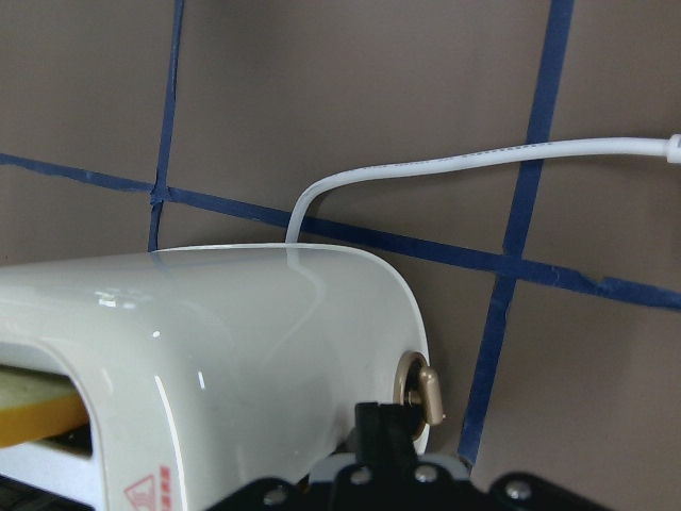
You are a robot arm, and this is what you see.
How far does the spot at column 332, row 349 lie from the point of view of this shot (centimeters)? Number only.
17.6

Is the spot at column 272, row 357 more than 20 cm from where the picture was taken?
no

In this photo, does the spot at column 372, row 218 lie less than 40 cm from the point the shot was taken from?
yes

Let me know the depth of the spot at column 222, row 286. (in centimeters) Number only.
16.3

Find the depth of the spot at column 361, row 381. (in centimeters) Number only.
18.5

